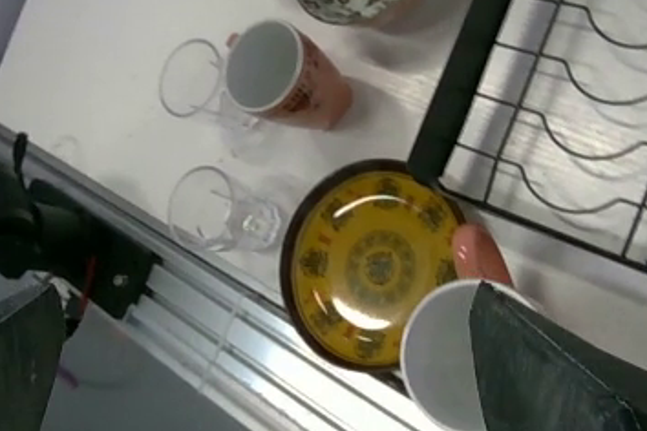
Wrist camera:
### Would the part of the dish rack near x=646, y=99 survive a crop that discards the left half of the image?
yes

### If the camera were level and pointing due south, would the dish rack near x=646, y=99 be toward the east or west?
west

